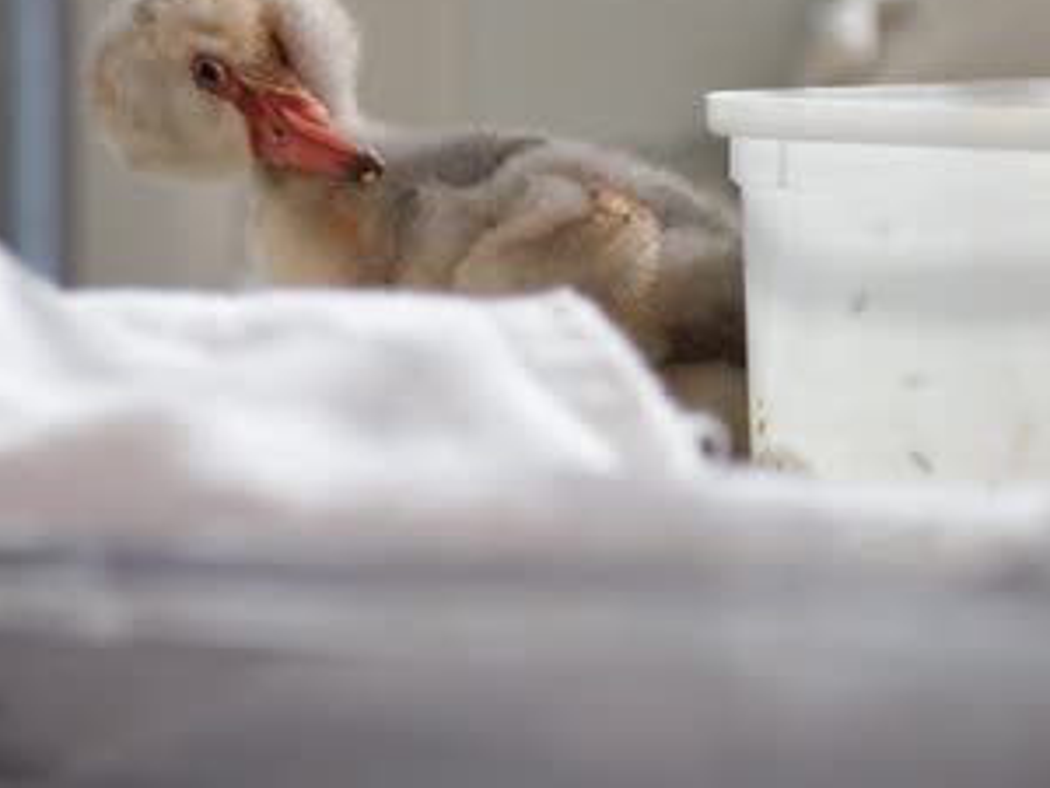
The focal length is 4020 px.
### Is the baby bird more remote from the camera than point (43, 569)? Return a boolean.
true

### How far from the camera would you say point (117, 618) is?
roughly 61.2 cm

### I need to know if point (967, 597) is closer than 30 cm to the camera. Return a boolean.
false

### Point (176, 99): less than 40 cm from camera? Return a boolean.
false

